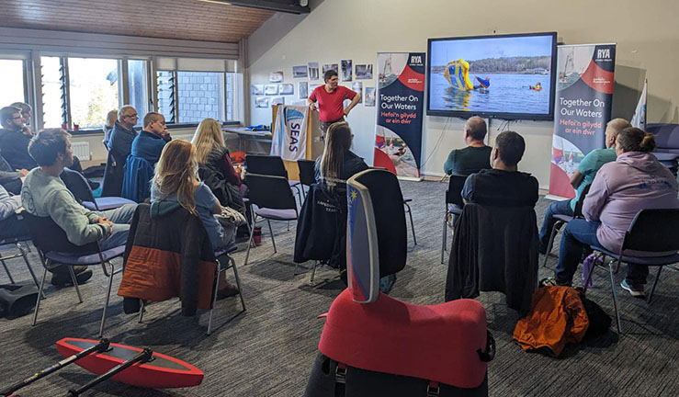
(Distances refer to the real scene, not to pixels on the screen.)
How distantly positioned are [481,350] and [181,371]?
1520 mm

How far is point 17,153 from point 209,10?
5218 millimetres

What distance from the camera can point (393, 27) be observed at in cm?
955

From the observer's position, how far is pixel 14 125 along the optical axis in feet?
19.5

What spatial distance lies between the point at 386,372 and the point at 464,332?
0.30m

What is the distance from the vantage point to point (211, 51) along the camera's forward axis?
11484mm

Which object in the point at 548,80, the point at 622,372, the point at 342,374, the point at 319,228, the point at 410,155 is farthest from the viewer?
the point at 410,155

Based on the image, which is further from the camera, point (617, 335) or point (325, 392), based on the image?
point (617, 335)

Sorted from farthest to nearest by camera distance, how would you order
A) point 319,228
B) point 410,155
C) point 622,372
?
point 410,155 > point 319,228 > point 622,372

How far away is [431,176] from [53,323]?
6.55 m

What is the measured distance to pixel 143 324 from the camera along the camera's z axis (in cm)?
376

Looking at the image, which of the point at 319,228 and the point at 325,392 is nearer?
the point at 325,392

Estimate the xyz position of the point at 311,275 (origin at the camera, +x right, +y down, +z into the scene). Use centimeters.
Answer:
(-22, 60, 471)

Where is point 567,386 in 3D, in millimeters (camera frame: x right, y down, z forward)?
(1161, 957, 3051)

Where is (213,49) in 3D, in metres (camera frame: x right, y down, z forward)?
(-2.42, -2.87, 11.52)

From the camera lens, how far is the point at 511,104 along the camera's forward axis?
8219 millimetres

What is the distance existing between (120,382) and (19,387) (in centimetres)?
52

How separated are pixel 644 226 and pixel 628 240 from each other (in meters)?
0.12

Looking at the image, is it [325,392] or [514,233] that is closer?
[325,392]

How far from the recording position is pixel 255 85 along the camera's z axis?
468 inches

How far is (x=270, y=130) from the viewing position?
444 inches

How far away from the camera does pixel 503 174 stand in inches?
137

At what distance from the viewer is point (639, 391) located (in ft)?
9.88
